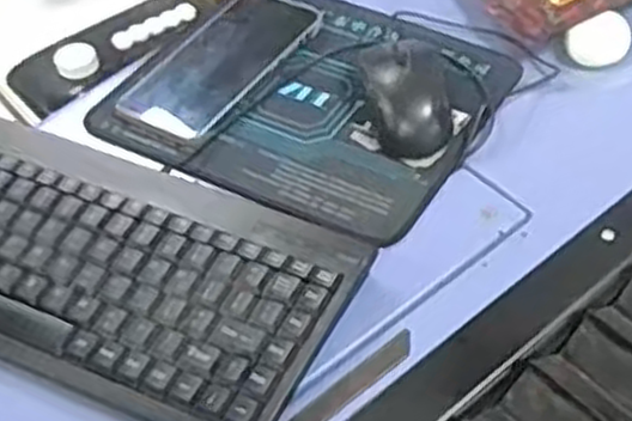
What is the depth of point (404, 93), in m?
0.60
